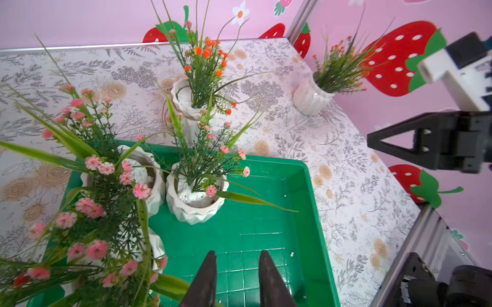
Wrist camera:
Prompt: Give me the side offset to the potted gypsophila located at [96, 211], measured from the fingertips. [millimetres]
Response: 114 millimeters left

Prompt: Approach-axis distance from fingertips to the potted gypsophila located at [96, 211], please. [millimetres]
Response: approximately 42 millimeters

